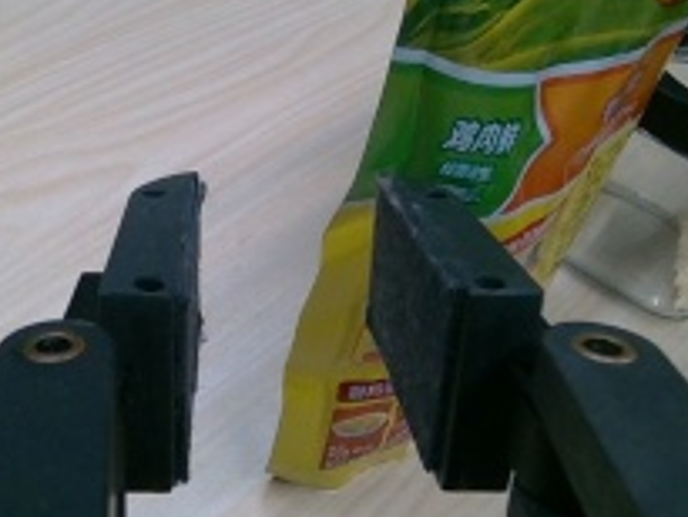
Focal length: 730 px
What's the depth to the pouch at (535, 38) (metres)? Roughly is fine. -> approx. 0.13 m
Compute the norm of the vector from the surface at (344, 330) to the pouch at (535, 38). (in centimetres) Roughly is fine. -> approx. 7 cm
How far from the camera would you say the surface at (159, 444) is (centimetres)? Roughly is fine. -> approx. 8 cm
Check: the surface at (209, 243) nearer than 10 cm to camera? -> nope
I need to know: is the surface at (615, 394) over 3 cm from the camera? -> yep
